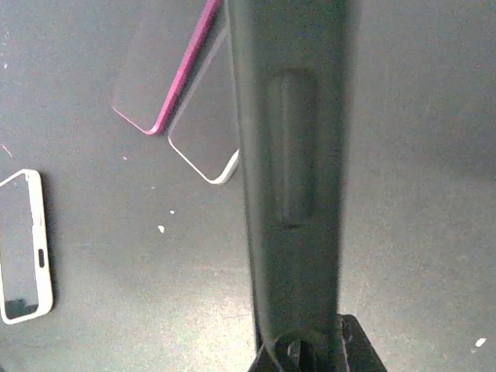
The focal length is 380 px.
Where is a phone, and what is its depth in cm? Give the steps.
Pixel: (23, 278)
Endpoints: (13, 174), (28, 319)
Span in pixels = √((28 − 13)² + (319 − 174)²) = 146 px
True span ≈ 15.6 cm
Distance from the camera = focal length × true span ÷ span in pixels = 380 × 15.6 ÷ 146 = 40.6 cm
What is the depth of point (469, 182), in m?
0.209
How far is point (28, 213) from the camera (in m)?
0.393
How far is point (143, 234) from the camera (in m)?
0.323
